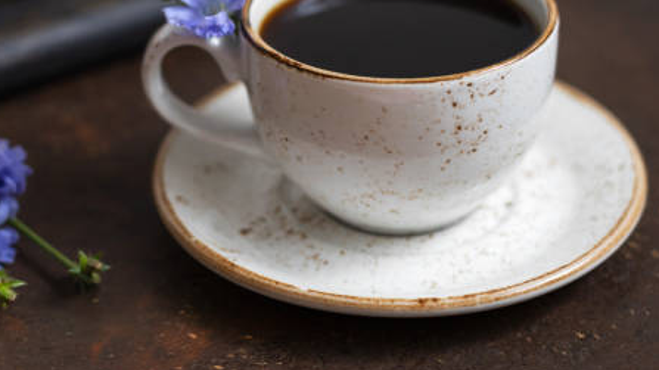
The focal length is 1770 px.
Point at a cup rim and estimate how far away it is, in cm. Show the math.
Pixel: (403, 80)
Endpoints: (241, 21), (556, 9)
Apparent size = sqrt((556 - 241)**2 + (21 - 9)**2) = 315 px
True size ~ 9.4 cm
Distance from the camera = focal length * true size / apparent size = 1770 * 9.4 / 315 = 52.8 cm
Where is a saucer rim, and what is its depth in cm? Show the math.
Pixel: (431, 301)
Endpoints: (183, 248), (634, 226)
Apparent size = sqrt((634 - 183)**2 + (248 - 226)**2) = 452 px
True size ~ 13.0 cm
Distance from the camera = focal length * true size / apparent size = 1770 * 13.0 / 452 = 50.9 cm
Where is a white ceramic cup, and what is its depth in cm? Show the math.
Pixel: (378, 117)
Endpoints: (145, 87), (540, 108)
Apparent size = sqrt((540 - 145)**2 + (108 - 87)**2) = 396 px
True size ~ 11.7 cm
Distance from the camera = focal length * true size / apparent size = 1770 * 11.7 / 396 = 52.3 cm
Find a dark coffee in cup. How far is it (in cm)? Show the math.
Pixel: (400, 27)
Endpoints: (261, 27), (538, 30)
Apparent size = sqrt((538 - 261)**2 + (30 - 27)**2) = 277 px
True size ~ 8.7 cm
Distance from the camera = focal length * true size / apparent size = 1770 * 8.7 / 277 = 55.6 cm
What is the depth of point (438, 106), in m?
0.505
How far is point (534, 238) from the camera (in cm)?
53.8
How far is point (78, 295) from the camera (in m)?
0.542
